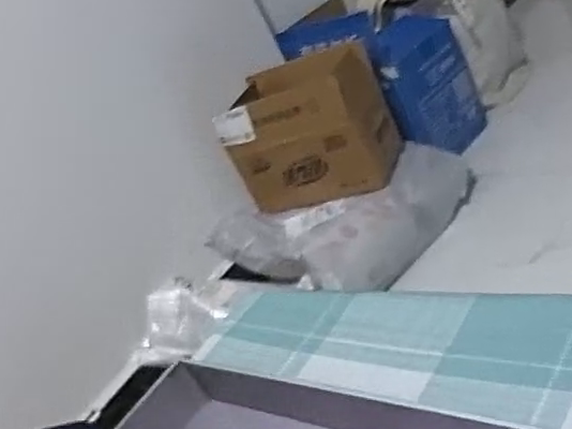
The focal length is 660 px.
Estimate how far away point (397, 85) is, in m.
1.221
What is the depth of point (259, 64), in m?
1.284
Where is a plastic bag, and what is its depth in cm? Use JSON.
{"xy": [363, 240], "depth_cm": 107.0}
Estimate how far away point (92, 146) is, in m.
1.015
